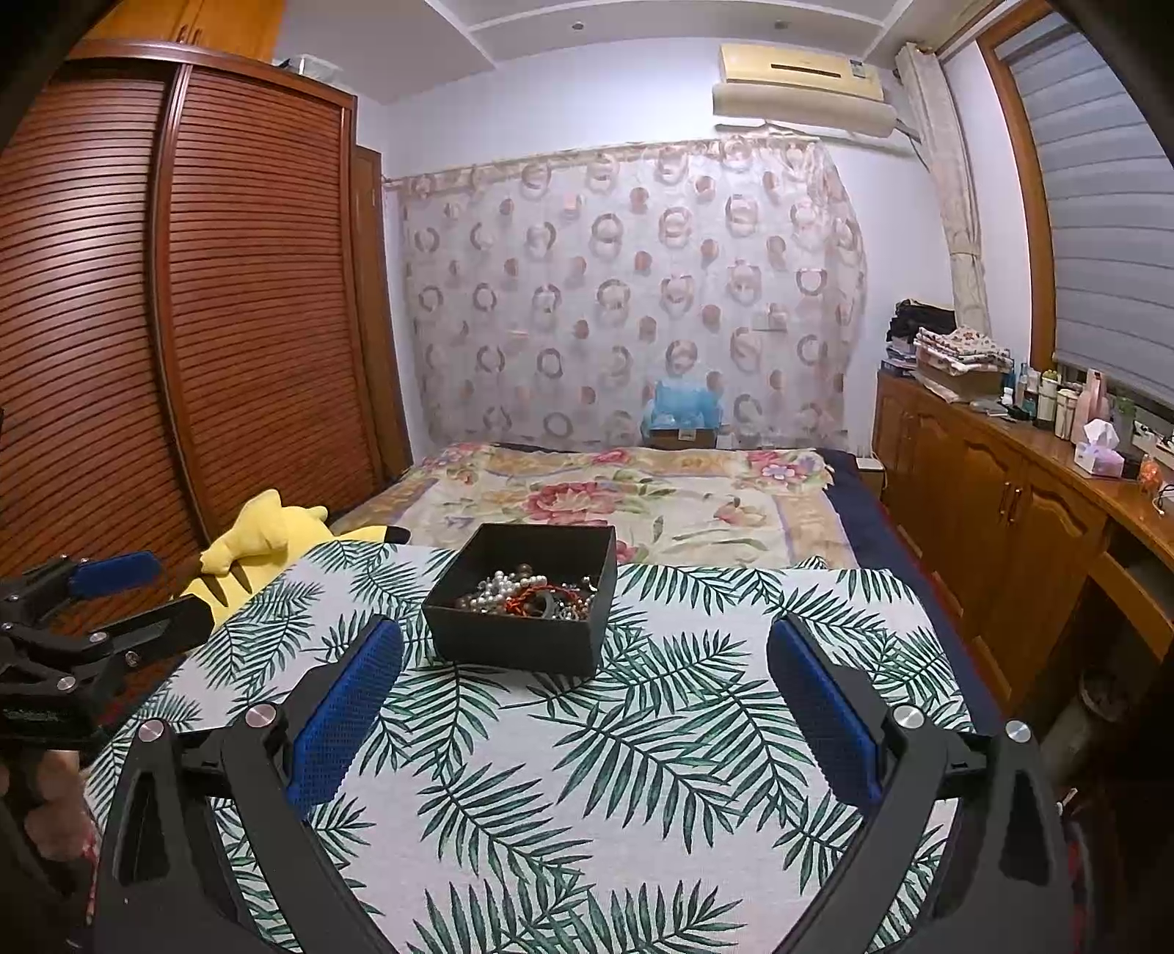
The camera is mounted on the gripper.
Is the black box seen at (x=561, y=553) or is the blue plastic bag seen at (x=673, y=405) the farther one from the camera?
the blue plastic bag
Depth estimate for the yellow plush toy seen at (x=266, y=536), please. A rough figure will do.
66 cm
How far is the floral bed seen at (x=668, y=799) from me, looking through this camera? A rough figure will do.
22 cm
